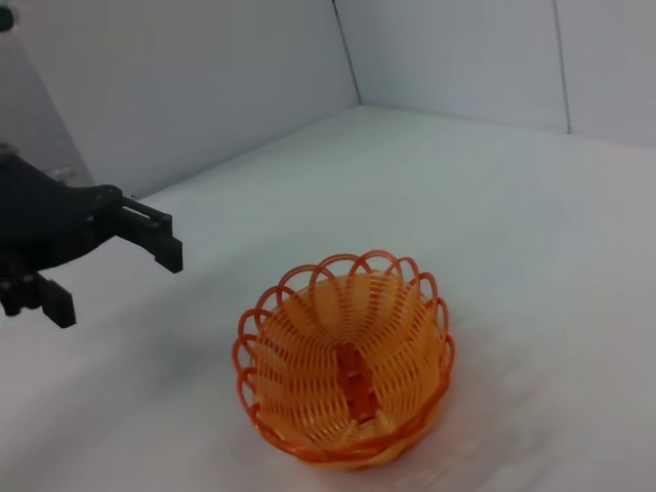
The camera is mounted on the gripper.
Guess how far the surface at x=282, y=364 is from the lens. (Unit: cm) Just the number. 38.0
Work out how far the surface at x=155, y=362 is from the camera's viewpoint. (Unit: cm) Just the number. 45.4
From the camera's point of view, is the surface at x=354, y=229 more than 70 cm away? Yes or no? No
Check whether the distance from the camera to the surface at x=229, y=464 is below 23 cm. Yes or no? No
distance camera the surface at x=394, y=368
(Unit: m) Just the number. 0.359
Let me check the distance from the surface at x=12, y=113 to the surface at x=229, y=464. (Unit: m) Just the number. 0.614
